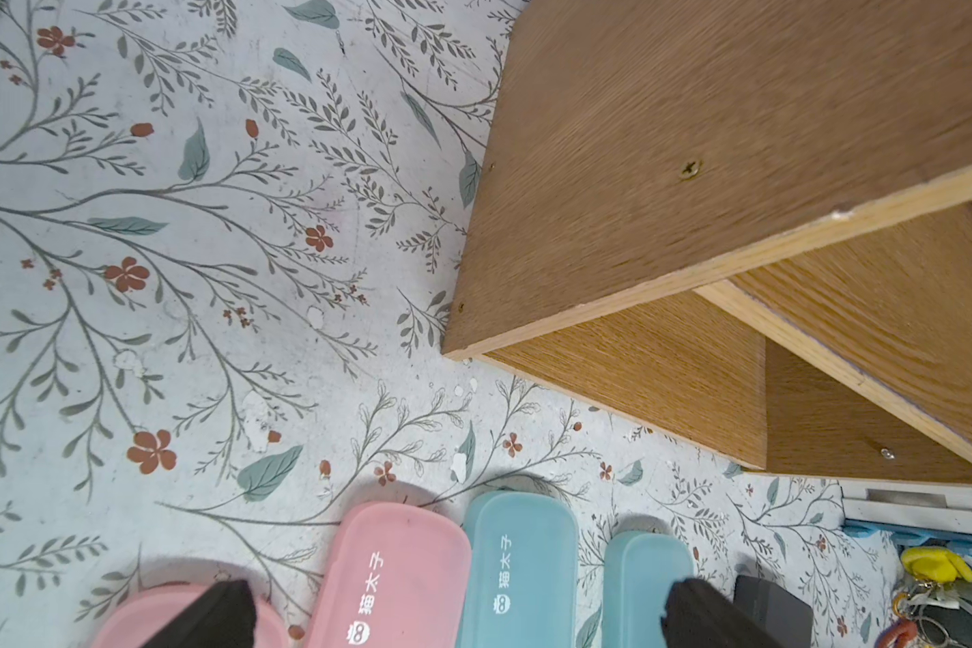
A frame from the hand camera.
In the wrist camera view, aligning the jaws with the teal case at (637, 612) takes a move of 0.109 m to the right and 0.199 m down.
The gripper's remaining advance to be level with the teal case at (637, 612) is 0.134 m.
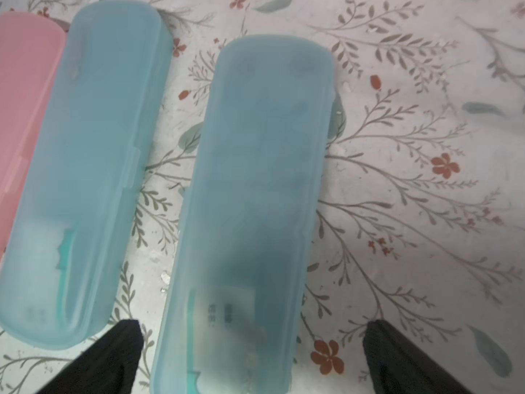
In the wrist camera view, aligning the jaws with the teal case at (258, 194) takes a move of 0.003 m to the right and 0.021 m up.
The gripper's remaining advance to be level with the teal case at (258, 194) is 0.076 m.
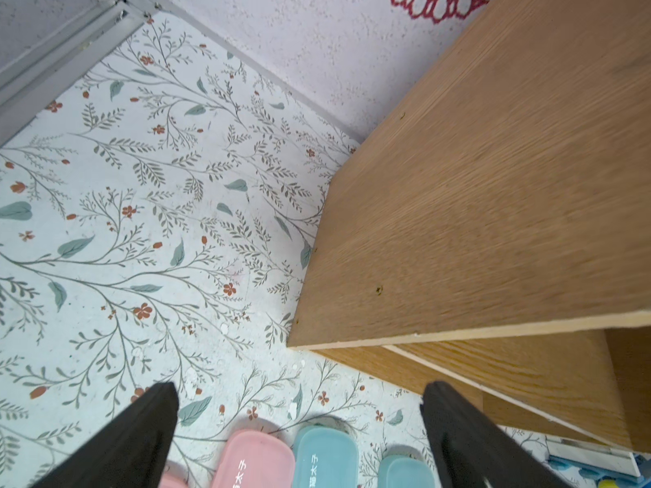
In the wrist camera view, aligning the jaws with the teal case at (325, 456) takes a move of 0.018 m to the right and 0.229 m down.
The gripper's remaining advance to be level with the teal case at (325, 456) is 0.097 m.
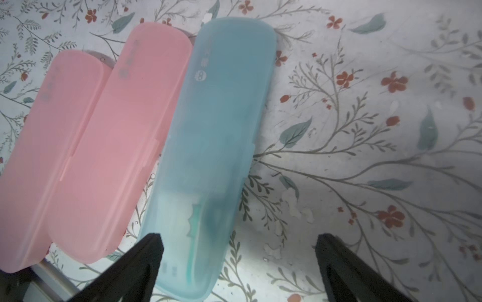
In the wrist camera view, aligning the jaws with the pink case at (124, 146) takes a move of 0.107 m to the left and 0.020 m up.
The gripper's remaining advance to be level with the blue case at (217, 136) is 0.068 m.
